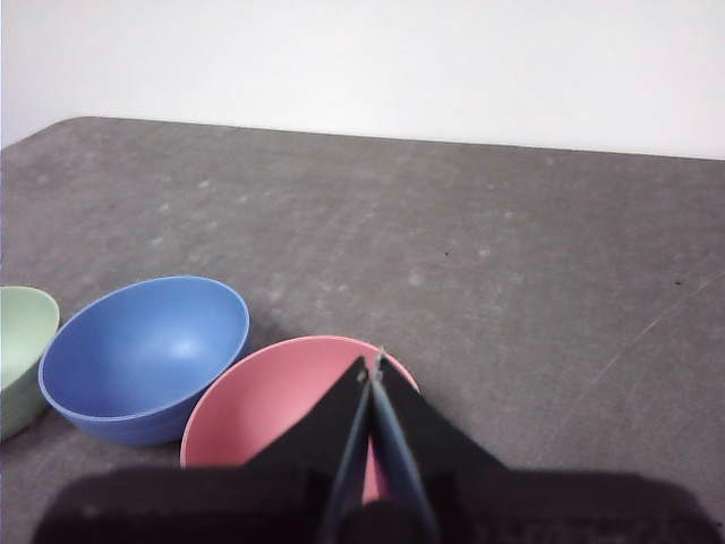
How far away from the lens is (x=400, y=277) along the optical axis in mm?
534

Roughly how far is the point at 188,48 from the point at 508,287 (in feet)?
2.120

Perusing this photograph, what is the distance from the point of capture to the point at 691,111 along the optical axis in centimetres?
66.5

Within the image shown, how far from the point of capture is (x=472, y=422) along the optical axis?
391 mm

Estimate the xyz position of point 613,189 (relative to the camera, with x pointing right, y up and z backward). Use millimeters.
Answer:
(301, 101, -640)

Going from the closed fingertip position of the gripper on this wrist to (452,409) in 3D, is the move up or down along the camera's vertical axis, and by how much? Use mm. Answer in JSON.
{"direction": "down", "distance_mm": 84}

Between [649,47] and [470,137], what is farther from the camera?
[470,137]

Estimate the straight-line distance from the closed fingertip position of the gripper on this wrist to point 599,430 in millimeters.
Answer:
311

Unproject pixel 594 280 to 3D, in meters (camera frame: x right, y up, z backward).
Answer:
(0.221, -0.010, -0.509)

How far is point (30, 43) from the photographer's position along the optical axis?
89.9 centimetres

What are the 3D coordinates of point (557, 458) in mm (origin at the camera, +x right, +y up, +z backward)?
(132, -133, -364)

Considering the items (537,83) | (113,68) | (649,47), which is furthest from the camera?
(113,68)

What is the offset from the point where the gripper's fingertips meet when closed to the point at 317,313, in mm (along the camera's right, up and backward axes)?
(-53, -16, -365)

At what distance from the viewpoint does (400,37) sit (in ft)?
2.350

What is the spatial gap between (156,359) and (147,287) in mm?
63

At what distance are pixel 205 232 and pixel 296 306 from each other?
0.626ft

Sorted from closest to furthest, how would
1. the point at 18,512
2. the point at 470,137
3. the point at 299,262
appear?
the point at 18,512, the point at 299,262, the point at 470,137

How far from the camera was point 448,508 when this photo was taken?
0.202ft

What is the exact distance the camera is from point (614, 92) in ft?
2.225

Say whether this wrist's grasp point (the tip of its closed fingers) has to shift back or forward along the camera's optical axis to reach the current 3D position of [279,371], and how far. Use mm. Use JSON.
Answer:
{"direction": "forward", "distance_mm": 240}

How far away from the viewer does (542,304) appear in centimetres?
48.7

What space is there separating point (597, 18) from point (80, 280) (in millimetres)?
682

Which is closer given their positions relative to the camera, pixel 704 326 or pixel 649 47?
pixel 704 326

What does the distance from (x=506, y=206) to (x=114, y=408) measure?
469 millimetres

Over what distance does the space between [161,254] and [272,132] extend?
0.346 meters

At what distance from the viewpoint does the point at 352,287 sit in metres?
0.527

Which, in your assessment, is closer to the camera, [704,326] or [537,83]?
[704,326]
